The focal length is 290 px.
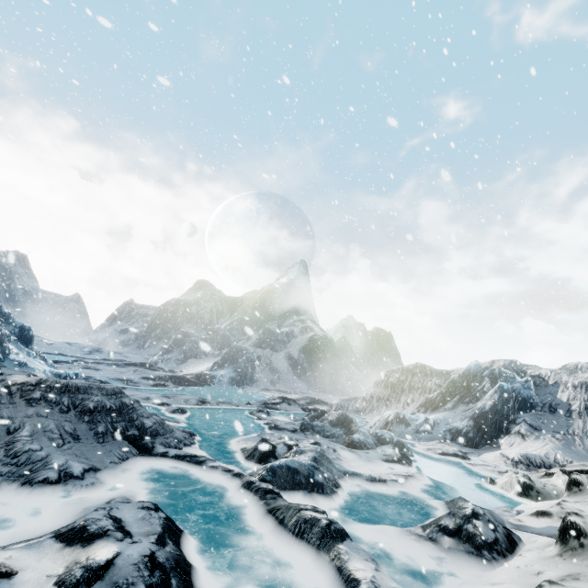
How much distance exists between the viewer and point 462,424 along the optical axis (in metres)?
16.7

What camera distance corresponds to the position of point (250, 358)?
4459 cm

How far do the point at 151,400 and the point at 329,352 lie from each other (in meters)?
38.5

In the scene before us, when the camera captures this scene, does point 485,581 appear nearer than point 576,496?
Yes

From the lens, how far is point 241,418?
1655cm

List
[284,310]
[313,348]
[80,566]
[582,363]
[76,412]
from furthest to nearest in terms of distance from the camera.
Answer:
[284,310] > [313,348] > [582,363] > [76,412] > [80,566]

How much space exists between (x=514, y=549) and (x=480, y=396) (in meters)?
15.9

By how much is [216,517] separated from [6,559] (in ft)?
10.6

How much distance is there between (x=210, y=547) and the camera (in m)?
4.62

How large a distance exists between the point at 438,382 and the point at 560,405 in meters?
8.46

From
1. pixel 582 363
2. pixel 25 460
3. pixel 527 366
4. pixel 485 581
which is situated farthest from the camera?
pixel 527 366

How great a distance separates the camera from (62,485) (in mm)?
5262

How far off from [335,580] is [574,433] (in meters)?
17.4

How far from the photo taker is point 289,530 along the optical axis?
481 centimetres

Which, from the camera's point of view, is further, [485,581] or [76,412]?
[76,412]

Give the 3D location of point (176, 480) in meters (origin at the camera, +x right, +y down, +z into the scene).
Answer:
(-2.69, 4.30, 6.76)

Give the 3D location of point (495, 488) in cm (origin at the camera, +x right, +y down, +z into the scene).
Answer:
(633, 610, 923)

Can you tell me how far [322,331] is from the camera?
199ft

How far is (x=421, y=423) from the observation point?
1698 centimetres

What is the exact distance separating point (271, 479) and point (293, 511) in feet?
4.87

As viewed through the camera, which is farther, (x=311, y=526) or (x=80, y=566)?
(x=311, y=526)

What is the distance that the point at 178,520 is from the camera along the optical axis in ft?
17.1

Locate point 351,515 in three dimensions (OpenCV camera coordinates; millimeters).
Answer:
(1237, 4782, 6336)
